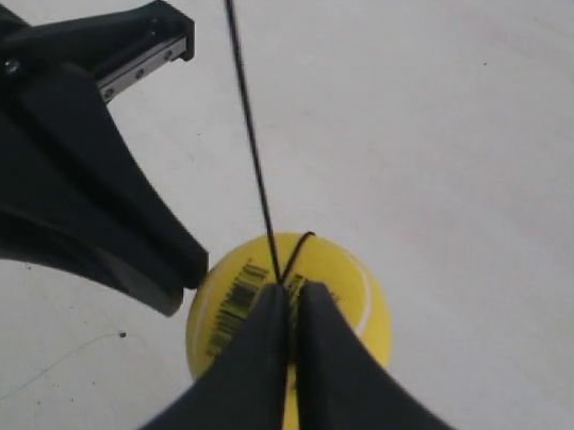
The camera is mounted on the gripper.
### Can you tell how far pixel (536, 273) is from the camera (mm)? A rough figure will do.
310 millimeters

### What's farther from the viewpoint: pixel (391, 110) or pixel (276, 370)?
pixel (391, 110)

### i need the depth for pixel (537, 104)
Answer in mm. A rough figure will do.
402 millimeters

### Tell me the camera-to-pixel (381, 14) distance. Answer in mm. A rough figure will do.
497 millimeters

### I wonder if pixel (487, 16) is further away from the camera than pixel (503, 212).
yep

